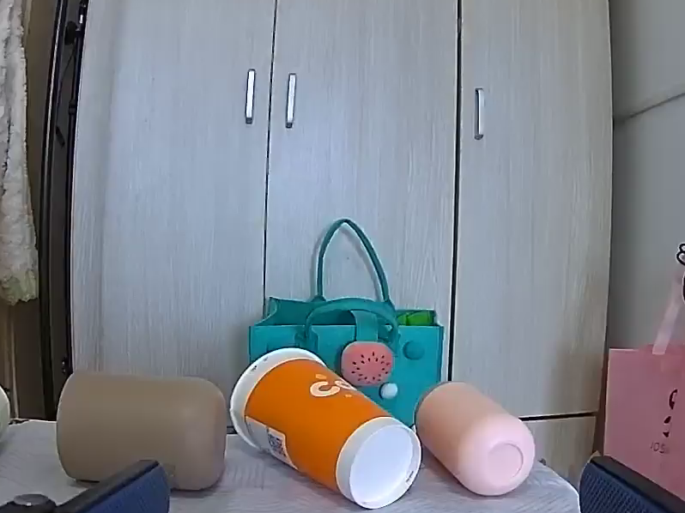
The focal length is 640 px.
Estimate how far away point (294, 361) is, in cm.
47.9
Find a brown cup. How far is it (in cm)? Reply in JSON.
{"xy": [113, 420], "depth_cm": 37.9}
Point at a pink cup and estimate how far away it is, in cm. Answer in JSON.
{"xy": [466, 432], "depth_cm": 42.5}
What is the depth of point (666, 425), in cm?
94.5
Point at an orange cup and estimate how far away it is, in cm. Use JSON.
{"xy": [289, 405], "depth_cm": 43.6}
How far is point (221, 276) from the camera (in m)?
1.11
